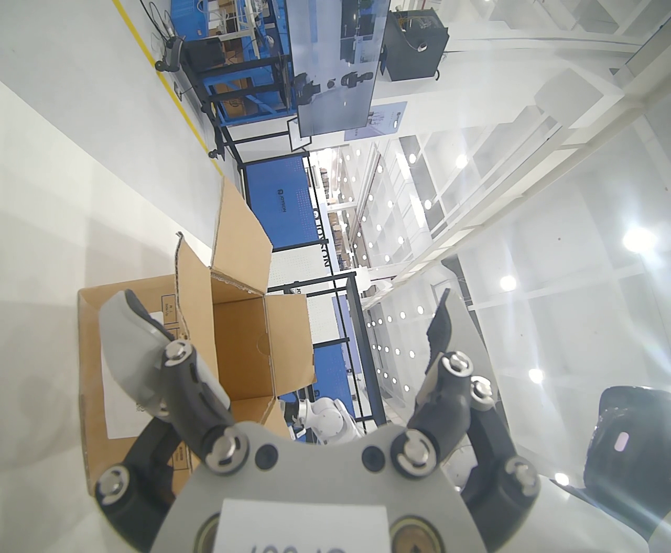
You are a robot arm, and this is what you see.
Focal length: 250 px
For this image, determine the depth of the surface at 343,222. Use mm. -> about 5779 millimetres
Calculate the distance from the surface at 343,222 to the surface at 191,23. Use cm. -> about 421.5 centimetres
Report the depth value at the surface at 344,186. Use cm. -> about 554.3 centimetres
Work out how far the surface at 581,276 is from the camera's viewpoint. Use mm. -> about 3656 millimetres
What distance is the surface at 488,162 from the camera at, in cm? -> about 428.3 centimetres
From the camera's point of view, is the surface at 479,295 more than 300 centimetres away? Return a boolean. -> true
